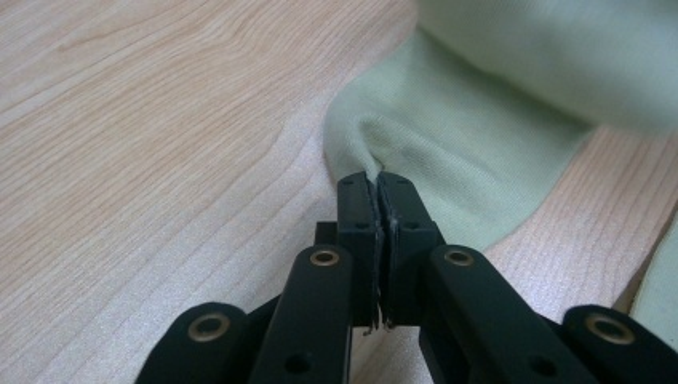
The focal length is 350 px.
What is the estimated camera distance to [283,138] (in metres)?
0.13

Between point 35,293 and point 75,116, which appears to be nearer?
point 35,293

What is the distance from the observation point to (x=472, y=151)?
0.11 metres

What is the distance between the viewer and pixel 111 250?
10.9 centimetres

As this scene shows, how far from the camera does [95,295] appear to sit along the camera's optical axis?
10.3 cm

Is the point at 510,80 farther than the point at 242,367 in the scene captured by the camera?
Yes

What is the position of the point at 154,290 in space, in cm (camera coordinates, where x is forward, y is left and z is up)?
(10.4, 5.6, -3.0)

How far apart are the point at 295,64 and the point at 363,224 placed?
0.09 metres

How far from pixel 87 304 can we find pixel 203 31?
4.49 inches

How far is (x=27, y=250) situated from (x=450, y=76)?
15.2 centimetres

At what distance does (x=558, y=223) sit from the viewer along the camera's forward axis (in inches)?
4.51

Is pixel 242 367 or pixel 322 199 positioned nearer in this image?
pixel 242 367

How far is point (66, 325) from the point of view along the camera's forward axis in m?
0.10

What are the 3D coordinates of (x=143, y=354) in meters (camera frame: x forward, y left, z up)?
(0.097, 0.055, -0.046)

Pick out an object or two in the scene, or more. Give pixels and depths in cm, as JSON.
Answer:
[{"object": "fabric", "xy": [448, 151], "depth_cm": 10.5}]

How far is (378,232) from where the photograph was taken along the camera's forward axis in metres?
0.08

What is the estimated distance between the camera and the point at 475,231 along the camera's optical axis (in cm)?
9.8

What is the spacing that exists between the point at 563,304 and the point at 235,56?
14.7 centimetres
